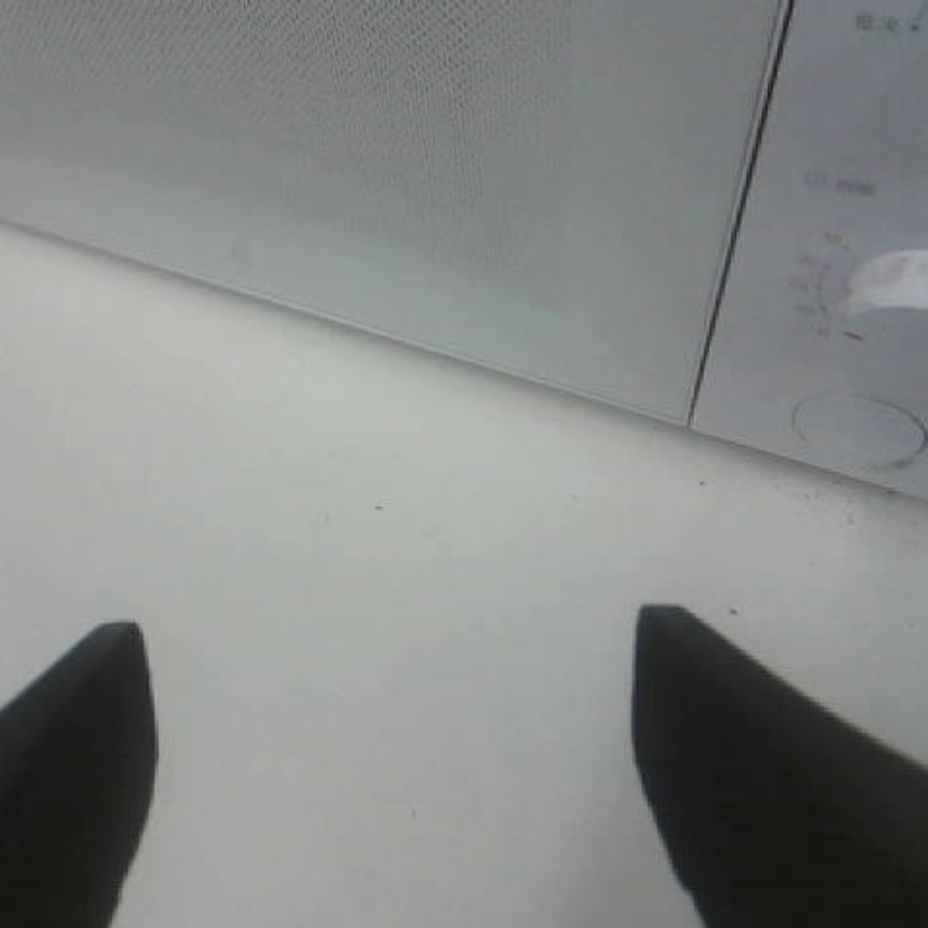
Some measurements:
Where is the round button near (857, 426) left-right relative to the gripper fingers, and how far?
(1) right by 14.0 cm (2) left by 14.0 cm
1
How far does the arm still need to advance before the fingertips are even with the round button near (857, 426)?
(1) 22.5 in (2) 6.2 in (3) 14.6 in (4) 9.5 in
2
